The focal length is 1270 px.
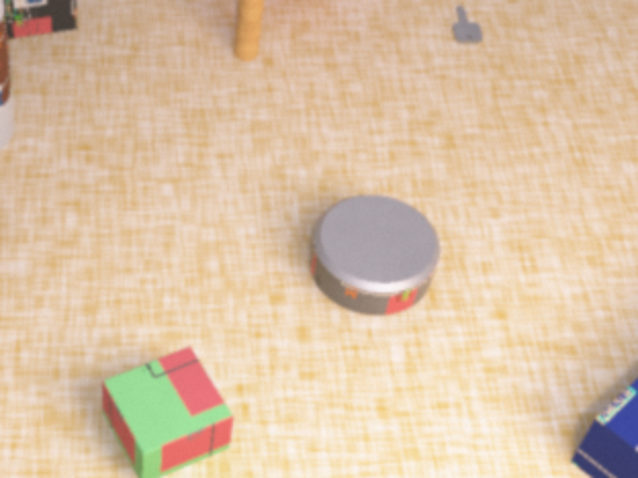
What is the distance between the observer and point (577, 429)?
2.751ft

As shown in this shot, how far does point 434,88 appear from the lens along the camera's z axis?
3.355 feet

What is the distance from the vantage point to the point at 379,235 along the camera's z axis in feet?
2.871

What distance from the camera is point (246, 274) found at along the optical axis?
0.885 meters

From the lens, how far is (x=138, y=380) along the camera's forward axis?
0.772 meters

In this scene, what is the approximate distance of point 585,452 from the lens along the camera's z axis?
806mm

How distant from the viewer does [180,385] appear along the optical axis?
774 millimetres
